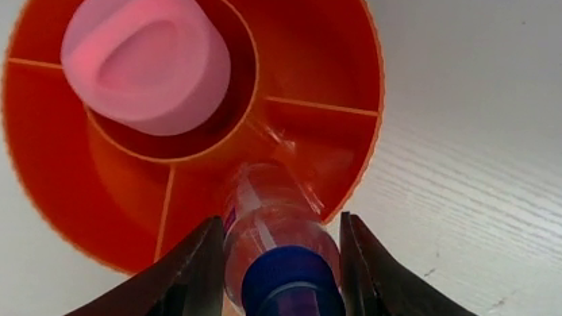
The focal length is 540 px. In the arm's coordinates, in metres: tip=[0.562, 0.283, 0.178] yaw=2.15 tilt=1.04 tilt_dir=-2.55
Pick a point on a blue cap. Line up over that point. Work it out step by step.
Blue cap: at (292, 300)
Where the gripper would land: (283, 228)
Error right in the image ~ 0.004 m
Error up in the image ~ -0.016 m
Image right, in the arm's axes = (cos(yaw), sin(yaw)) = (cos(2.15), sin(2.15)) = (-0.547, 0.837)
Image up, in the arm's axes = (-sin(yaw), cos(yaw)) = (-0.837, -0.547)
Move = error right * image right + error up * image up = 0.004 * (-0.547, 0.837) + (-0.016) * (-0.837, -0.547) = (0.011, 0.012) m
New position = tip + move = (0.562, 0.283) + (0.011, 0.012) = (0.573, 0.295) m
Distance to move = sqrt(0.011**2 + 0.012**2) = 0.016 m
Already lined up (within 0.02 m)? 0.016 < 0.02, so yes
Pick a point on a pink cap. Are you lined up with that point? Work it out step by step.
Pink cap: at (145, 60)
Where the gripper would land: (283, 228)
Error right in the image ~ -0.035 m
Error up in the image ~ 0.043 m
Image right, in the arm's axes = (cos(yaw), sin(yaw)) = (cos(2.15), sin(2.15)) = (-0.547, 0.837)
Image up, in the arm's axes = (-sin(yaw), cos(yaw)) = (-0.837, -0.547)
Move = error right * image right + error up * image up = -0.035 * (-0.547, 0.837) + 0.043 * (-0.837, -0.547) = (-0.017, -0.053) m
New position = tip + move = (0.562, 0.283) + (-0.017, -0.053) = (0.545, 0.230) m
Distance to move = sqrt((-0.017)**2 + (-0.053)**2) = 0.056 m
Lined up (within 0.02 m)? 0.056 >= 0.02, so no
